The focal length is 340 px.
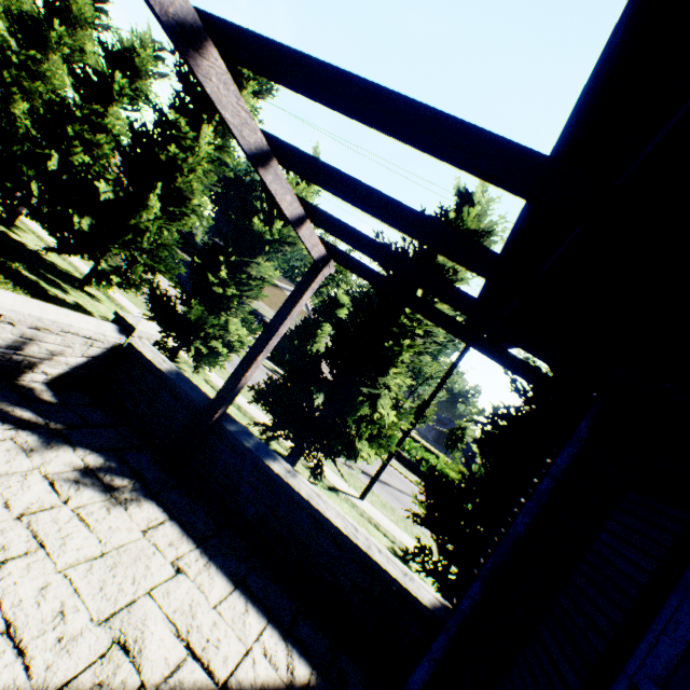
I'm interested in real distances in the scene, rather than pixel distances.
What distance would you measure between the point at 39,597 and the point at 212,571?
4.21ft

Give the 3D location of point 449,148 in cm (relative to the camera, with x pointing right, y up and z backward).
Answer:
(41, 78, -137)

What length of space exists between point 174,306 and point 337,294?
73.0ft

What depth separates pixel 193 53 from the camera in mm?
1669

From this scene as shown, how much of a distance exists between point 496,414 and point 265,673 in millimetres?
9173

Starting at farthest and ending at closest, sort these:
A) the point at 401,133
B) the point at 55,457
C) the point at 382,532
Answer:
the point at 382,532, the point at 55,457, the point at 401,133

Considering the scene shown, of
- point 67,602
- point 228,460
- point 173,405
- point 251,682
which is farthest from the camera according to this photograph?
point 173,405

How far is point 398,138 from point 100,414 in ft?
14.2

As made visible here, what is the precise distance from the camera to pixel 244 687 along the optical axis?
2293mm

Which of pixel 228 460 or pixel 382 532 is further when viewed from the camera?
pixel 382 532

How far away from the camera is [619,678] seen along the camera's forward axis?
4.72ft

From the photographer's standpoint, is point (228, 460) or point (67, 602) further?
point (228, 460)

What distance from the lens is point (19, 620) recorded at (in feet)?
6.07

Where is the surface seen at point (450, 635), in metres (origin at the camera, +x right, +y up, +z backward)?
(0.85, -2.35, -2.79)

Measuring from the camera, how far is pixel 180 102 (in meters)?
13.2

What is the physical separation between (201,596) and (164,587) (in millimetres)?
304

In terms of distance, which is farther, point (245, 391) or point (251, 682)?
point (245, 391)

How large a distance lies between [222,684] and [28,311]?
353 centimetres

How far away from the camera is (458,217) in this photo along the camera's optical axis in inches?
416

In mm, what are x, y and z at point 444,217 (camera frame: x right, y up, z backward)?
(2843, 3642, -9836)

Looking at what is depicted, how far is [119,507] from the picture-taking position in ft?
9.75

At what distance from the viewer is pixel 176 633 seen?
2.32 meters

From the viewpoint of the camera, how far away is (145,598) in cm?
240
